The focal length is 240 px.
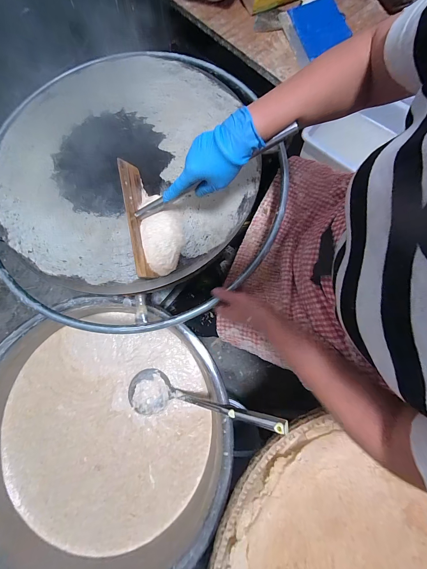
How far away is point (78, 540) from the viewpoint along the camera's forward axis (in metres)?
0.582

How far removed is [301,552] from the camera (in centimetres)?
53.0

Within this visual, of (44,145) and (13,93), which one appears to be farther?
(13,93)

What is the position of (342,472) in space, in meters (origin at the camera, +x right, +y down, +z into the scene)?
(0.241, 0.349, 0.536)

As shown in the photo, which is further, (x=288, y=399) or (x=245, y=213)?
(x=288, y=399)

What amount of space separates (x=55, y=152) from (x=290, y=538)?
90.3 cm

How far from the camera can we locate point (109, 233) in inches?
17.66

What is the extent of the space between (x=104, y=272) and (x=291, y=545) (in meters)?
0.613

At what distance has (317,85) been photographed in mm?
285

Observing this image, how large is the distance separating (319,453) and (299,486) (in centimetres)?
7.0

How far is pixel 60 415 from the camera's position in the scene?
0.619m

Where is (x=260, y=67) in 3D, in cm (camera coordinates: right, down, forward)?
(11.6, -55.0, 54.5)

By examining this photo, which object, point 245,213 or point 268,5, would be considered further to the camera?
point 268,5

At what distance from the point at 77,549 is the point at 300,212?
0.892 m

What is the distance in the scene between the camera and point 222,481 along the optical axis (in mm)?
546

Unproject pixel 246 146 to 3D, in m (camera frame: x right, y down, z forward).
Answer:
(0.041, -0.185, 0.297)

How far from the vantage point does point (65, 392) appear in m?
0.629

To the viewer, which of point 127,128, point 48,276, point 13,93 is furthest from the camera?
point 13,93

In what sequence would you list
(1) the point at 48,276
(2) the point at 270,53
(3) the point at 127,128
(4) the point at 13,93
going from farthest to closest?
(4) the point at 13,93 → (2) the point at 270,53 → (3) the point at 127,128 → (1) the point at 48,276

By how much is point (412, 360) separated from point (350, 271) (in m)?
0.096

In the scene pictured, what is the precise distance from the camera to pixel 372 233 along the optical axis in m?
0.251

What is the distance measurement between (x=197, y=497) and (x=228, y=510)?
100 millimetres

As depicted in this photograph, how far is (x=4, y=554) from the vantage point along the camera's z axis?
516 mm
